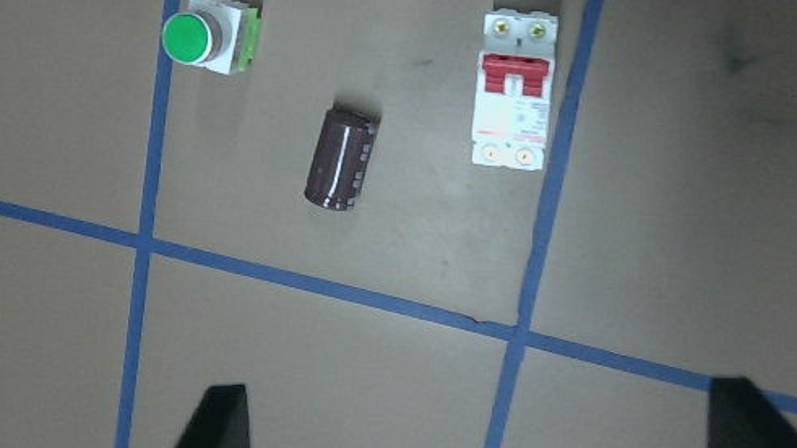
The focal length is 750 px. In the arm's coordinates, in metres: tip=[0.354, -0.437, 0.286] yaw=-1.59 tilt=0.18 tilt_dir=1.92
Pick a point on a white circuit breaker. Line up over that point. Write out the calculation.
White circuit breaker: at (518, 56)
Where the gripper would land: (513, 159)
Gap right in the image ≈ 0.002 m
Gap up in the image ≈ 0.054 m
Image right, in the arm's axes = (cos(yaw), sin(yaw)) = (cos(-1.59), sin(-1.59)) = (-0.019, -1.000)
Image up, in the arm's axes = (-sin(yaw), cos(yaw)) = (1.000, -0.019)
Move = gap right × image right + gap up × image up = 0.002 × (-0.019, -1.000) + 0.054 × (1.000, -0.019) = (0.054, -0.003) m
Goal = tip + move = (0.354, -0.437) + (0.054, -0.003) = (0.408, -0.440) m
Distance to move = √(0.054² + (-0.003)²) = 0.054 m
Already lined up (within 0.02 m)? 0.054 ≥ 0.02, so no
